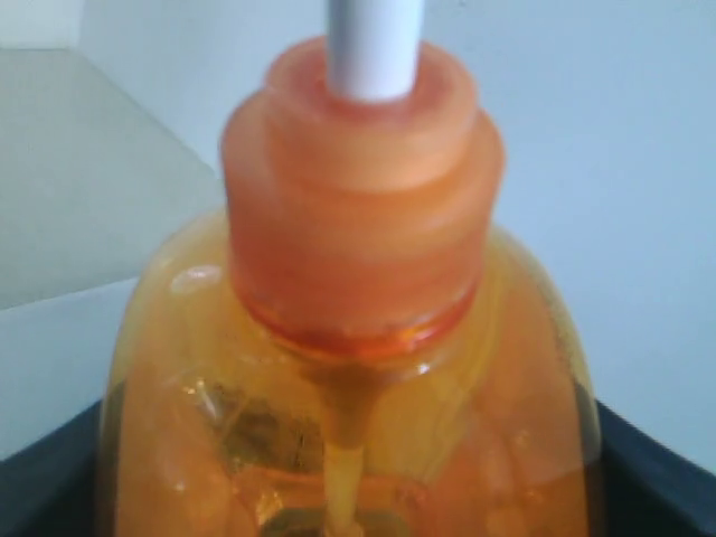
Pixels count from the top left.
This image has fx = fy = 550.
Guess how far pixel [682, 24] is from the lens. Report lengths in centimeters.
39.9

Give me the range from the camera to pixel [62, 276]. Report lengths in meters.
0.569

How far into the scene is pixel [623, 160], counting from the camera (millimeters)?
448

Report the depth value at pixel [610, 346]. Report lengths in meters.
0.497

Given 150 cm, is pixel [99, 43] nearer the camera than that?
Yes

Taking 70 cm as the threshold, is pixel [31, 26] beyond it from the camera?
Yes

